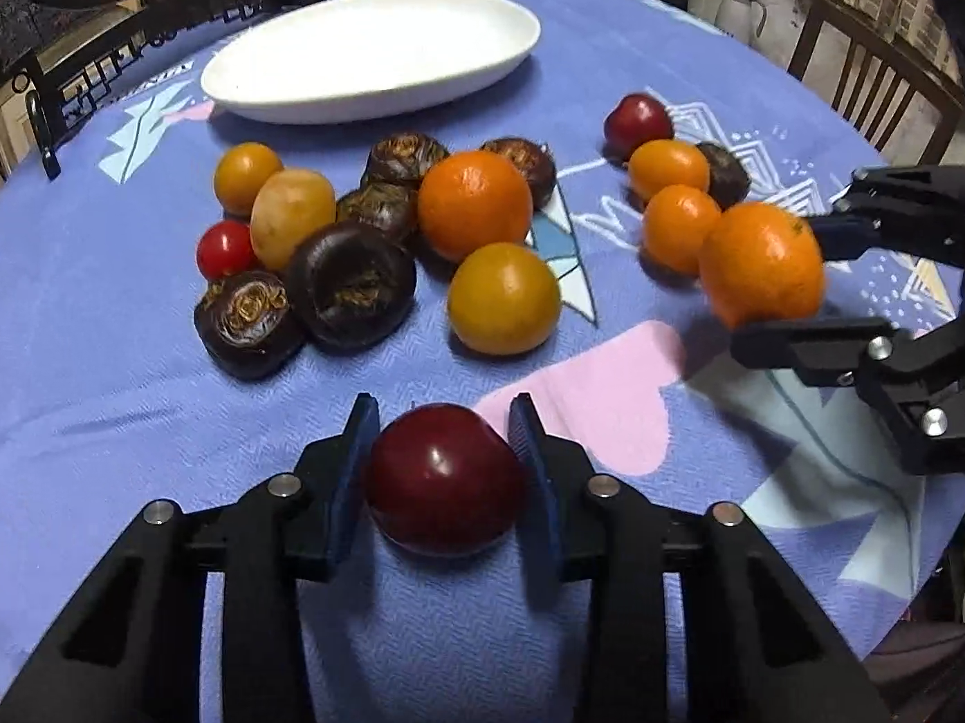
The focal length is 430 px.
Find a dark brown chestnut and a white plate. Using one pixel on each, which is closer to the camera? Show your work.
Dark brown chestnut: pixel (350, 281), depth ~ 13.6 cm
White plate: pixel (380, 54), depth ~ 29.6 cm
Depths: 13.6 < 29.6
Answer: dark brown chestnut
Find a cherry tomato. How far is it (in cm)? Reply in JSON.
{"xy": [223, 254], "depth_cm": 15.4}
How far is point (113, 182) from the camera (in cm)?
23.9
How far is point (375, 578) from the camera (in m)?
0.10
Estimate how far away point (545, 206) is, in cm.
19.1
